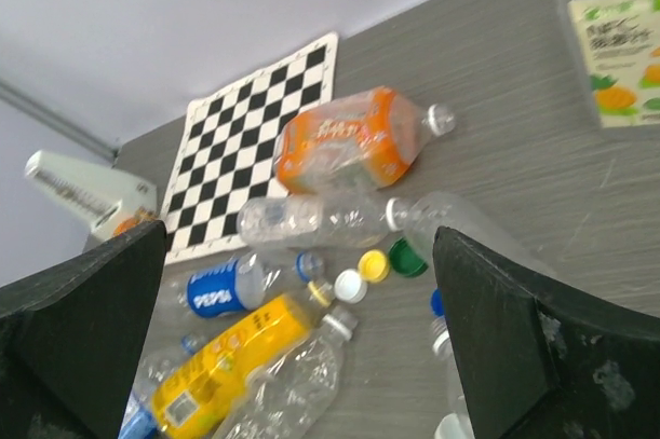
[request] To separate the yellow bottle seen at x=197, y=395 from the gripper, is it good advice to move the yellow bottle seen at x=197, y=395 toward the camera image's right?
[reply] No.
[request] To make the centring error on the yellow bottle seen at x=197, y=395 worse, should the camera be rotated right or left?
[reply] Right.
